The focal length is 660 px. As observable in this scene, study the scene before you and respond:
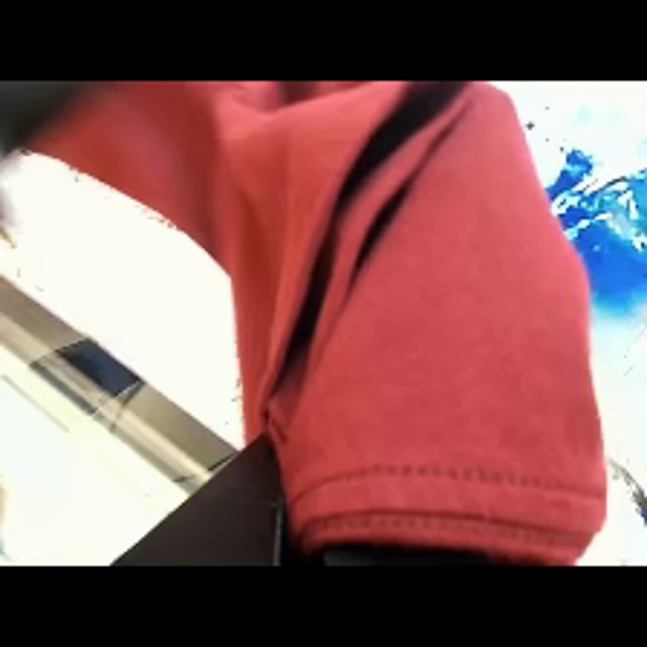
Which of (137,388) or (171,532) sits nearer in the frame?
(171,532)

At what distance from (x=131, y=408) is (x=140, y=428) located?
16 millimetres

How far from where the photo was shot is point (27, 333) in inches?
20.35

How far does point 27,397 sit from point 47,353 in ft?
0.186

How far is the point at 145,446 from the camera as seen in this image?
47.6cm

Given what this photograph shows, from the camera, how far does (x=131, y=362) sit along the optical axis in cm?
45.7

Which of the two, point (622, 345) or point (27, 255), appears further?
point (27, 255)

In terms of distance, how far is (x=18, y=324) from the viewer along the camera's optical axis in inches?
20.46

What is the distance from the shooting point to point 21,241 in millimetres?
483

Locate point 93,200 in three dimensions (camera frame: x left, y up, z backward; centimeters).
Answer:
(12.0, 10.2, -42.6)

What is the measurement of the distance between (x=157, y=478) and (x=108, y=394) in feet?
0.232

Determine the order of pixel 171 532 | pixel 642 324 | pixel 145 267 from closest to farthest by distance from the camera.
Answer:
pixel 171 532 < pixel 642 324 < pixel 145 267

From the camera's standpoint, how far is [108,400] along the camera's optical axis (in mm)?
485

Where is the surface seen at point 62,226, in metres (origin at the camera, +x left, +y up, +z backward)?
(0.150, 0.090, -0.453)

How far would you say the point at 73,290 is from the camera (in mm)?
467

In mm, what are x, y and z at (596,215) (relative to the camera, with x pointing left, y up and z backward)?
(-126, 58, -266)

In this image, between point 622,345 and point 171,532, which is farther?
point 622,345

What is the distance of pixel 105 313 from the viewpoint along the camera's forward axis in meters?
0.456

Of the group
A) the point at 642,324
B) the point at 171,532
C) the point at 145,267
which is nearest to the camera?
the point at 171,532

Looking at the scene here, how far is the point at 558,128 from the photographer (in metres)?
0.265

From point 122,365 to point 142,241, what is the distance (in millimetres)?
96

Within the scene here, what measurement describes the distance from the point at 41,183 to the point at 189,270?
13.6cm

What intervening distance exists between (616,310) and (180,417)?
0.275 meters
